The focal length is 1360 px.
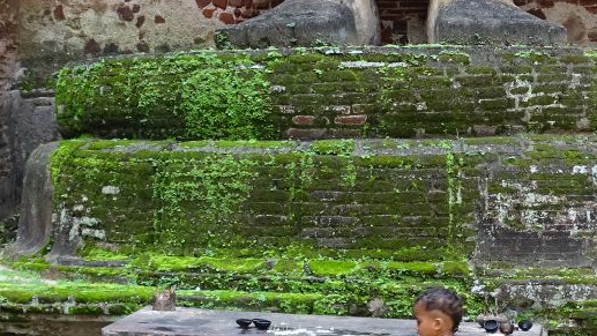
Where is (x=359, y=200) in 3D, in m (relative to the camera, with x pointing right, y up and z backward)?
(0.30, -0.16, -6.61)

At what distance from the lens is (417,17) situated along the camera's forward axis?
9.72 m

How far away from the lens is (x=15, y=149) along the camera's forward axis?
9.84 m

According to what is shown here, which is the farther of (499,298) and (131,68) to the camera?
(131,68)

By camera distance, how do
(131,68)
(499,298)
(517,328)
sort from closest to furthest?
(517,328)
(499,298)
(131,68)

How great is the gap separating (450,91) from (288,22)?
1.57 metres

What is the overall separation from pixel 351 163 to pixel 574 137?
115 centimetres

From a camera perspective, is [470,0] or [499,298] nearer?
[499,298]

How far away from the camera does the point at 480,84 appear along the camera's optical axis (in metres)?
6.91

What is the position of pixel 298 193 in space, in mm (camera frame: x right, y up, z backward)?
(1, -124, -6675)

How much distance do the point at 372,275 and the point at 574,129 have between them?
138cm

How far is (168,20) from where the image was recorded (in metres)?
10.0

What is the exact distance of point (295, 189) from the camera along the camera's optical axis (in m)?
6.68

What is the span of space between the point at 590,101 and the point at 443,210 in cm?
105

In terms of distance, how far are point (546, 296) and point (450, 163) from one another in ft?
2.61

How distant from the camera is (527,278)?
6.30 m

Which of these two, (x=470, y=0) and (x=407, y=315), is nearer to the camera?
(x=407, y=315)

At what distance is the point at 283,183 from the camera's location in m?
6.71

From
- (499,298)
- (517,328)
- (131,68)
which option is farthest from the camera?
(131,68)

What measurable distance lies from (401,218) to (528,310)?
2.49ft

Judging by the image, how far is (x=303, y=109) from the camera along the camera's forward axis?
23.0ft

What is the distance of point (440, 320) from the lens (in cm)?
454

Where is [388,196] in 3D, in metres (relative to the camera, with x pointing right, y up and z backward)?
(0.44, -0.14, -6.58)
